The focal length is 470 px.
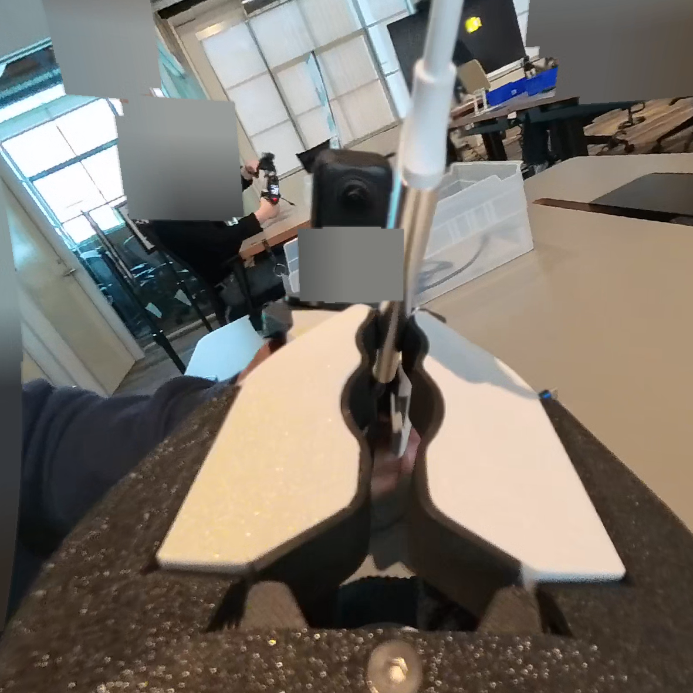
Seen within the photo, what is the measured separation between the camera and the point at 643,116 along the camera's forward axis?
4309 mm

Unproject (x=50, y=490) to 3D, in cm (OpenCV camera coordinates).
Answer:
(-21.0, 10.4, 36.4)

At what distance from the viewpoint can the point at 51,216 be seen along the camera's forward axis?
4.111 m

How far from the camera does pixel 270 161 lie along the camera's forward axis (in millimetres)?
2639

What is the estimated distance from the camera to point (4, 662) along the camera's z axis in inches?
2.26

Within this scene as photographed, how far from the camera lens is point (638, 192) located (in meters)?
0.548

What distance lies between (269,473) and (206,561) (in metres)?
0.016

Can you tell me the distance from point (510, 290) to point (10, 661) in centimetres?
47.3

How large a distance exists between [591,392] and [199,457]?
28.0 centimetres

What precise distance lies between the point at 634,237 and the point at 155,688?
529mm

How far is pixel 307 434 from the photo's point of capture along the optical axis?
3.36 inches

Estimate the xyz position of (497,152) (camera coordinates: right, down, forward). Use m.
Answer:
(1.402, -1.771, 4.198)

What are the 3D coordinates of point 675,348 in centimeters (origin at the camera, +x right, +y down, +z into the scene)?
(21.7, 0.2, 29.1)

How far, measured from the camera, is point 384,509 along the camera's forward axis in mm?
281

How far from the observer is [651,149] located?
3.244m

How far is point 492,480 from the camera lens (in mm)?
75

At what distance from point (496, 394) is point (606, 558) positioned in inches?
1.44
